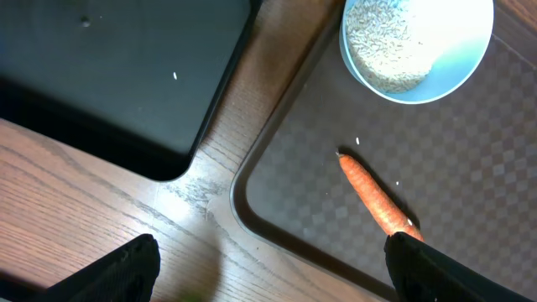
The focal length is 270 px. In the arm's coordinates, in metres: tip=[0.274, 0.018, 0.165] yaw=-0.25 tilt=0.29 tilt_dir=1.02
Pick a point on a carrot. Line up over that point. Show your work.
Carrot: pixel (390, 217)
Where the gripper would land: (254, 155)
Gap right in the picture ≈ 0.130 m
Gap up in the picture ≈ -0.058 m
Picture right, in the arm's axes = (cos(yaw), sin(yaw)) = (cos(-0.25), sin(-0.25)) = (0.969, -0.247)
Picture up, in the arm's axes = (-sin(yaw), cos(yaw)) = (0.247, 0.969)
Move = gap right · picture right + gap up · picture up = 0.130 · (0.969, -0.247) + (-0.058) · (0.247, 0.969) = (0.112, -0.088) m
Target = tip + move = (0.274, 0.018) + (0.112, -0.088) = (0.386, -0.070) m
Length of the move = √(0.112² + (-0.088)²) = 0.142 m
Lined up to begin with (within 0.02 m)? 0.142 ≥ 0.02, so no
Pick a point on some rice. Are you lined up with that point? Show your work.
Rice: pixel (388, 49)
Where the gripper would land: (254, 155)
Gap right in the picture ≈ 0.118 m
Gap up in the picture ≈ 0.097 m
Picture right, in the arm's axes = (cos(yaw), sin(yaw)) = (cos(-0.25), sin(-0.25)) = (0.969, -0.247)
Picture up, in the arm's axes = (-sin(yaw), cos(yaw)) = (0.247, 0.969)
Move = gap right · picture right + gap up · picture up = 0.118 · (0.969, -0.247) + 0.097 · (0.247, 0.969) = (0.138, 0.065) m
Target = tip + move = (0.274, 0.018) + (0.138, 0.065) = (0.412, 0.083) m
Length of the move = √(0.138² + 0.065²) = 0.153 m
Lined up (within 0.02 m)? 0.153 ≥ 0.02, so no
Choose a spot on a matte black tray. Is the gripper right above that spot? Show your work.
Matte black tray: pixel (446, 149)
Where the gripper would land: (254, 155)
Gap right in the picture ≈ 0.197 m
Gap up in the picture ≈ 0.005 m
Picture right, in the arm's axes = (cos(yaw), sin(yaw)) = (cos(-0.25), sin(-0.25)) = (0.969, -0.247)
Picture up, in the arm's axes = (-sin(yaw), cos(yaw)) = (0.247, 0.969)
Move = gap right · picture right + gap up · picture up = 0.197 · (0.969, -0.247) + 0.005 · (0.247, 0.969) = (0.192, -0.044) m
Target = tip + move = (0.274, 0.018) + (0.192, -0.044) = (0.466, -0.026) m
Length of the move = √(0.192² + (-0.044)²) = 0.197 m
Lined up (within 0.02 m)? 0.197 ≥ 0.02, so no
